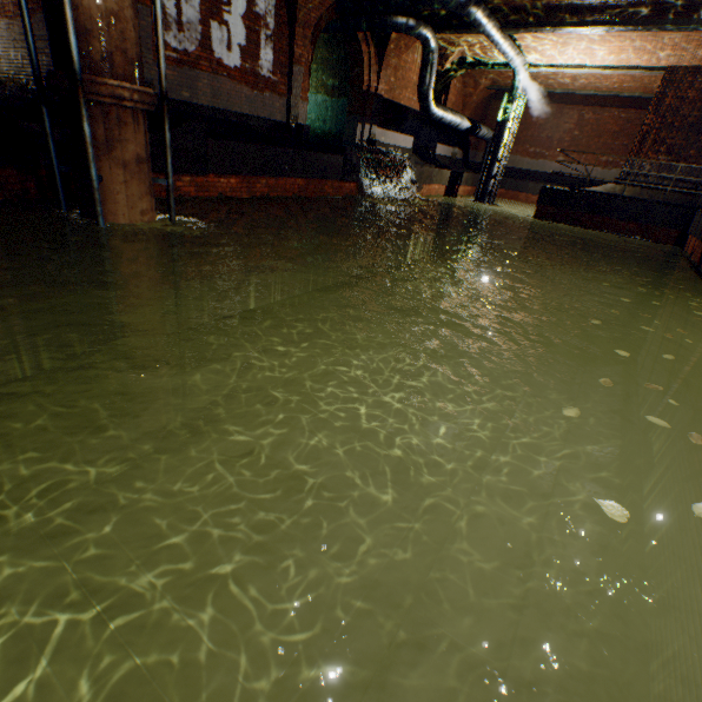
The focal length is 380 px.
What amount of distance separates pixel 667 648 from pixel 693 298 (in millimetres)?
8047

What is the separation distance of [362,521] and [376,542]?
1.50 feet

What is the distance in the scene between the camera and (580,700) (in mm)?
4081

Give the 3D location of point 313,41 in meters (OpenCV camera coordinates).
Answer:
(-1.18, -9.75, 11.89)

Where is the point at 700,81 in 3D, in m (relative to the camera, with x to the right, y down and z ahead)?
(12.36, -9.54, 13.73)

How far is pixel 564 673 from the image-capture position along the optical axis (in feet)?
14.3

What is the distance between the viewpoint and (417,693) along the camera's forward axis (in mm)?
4259

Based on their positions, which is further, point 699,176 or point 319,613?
point 699,176

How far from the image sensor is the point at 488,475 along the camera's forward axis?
7.57 meters

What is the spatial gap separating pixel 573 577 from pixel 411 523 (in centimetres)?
238

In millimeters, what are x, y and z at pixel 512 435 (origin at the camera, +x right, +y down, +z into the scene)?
(3754, 1959, 8861)

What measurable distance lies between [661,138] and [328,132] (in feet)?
43.3

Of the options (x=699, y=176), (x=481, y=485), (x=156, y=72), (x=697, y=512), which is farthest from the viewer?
(x=699, y=176)

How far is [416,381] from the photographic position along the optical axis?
431 inches

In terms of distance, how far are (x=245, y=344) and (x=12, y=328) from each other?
480cm

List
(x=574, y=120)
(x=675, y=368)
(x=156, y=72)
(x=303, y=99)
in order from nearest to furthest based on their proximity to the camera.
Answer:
(x=675, y=368) < (x=156, y=72) < (x=303, y=99) < (x=574, y=120)

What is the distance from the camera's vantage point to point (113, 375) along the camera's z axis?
6420 millimetres

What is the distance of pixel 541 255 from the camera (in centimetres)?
1617

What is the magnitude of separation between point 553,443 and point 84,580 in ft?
29.3

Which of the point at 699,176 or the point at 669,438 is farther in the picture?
the point at 699,176

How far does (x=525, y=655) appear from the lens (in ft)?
14.9

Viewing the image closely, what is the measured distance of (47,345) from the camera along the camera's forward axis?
688 cm

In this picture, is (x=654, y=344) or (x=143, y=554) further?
(x=654, y=344)
